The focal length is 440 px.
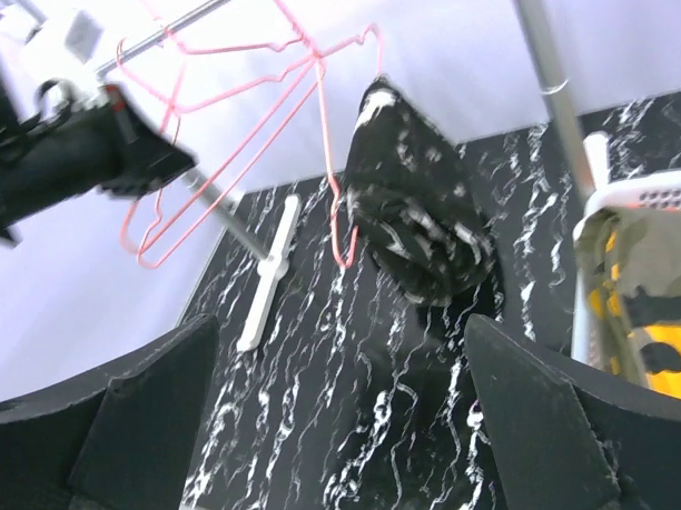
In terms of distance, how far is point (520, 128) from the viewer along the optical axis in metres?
0.78

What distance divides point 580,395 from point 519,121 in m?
0.79

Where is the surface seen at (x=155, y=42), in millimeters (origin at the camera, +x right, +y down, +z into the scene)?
(-216, -247, 510)

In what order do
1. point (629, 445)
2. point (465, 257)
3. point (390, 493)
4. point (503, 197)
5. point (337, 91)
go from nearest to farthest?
point (629, 445) → point (390, 493) → point (465, 257) → point (503, 197) → point (337, 91)

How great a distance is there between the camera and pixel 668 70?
0.64m

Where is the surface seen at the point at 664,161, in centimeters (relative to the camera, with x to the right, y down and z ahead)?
(45.1, -13.0, 59.5)

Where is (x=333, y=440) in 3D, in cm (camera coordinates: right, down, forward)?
(-1.0, 25.8, 59.8)

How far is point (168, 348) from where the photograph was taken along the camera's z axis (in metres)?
0.11

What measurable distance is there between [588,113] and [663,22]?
15.6 cm

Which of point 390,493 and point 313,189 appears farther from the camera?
point 313,189

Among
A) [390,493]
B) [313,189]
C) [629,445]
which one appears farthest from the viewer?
[313,189]

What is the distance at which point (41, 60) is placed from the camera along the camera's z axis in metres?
0.35

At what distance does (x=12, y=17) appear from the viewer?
13.99 inches

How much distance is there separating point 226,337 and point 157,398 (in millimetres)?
778

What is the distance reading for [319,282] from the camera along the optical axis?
0.81 meters

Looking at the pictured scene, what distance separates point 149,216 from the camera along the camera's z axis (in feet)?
3.33

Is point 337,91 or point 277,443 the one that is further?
point 337,91

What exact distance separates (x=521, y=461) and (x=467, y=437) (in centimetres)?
45.6

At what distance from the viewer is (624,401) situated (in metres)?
0.07

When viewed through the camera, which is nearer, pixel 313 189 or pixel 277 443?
pixel 277 443

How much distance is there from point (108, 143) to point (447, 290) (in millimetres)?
440

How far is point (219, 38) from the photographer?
2.578ft

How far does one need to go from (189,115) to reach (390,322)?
2.135 ft
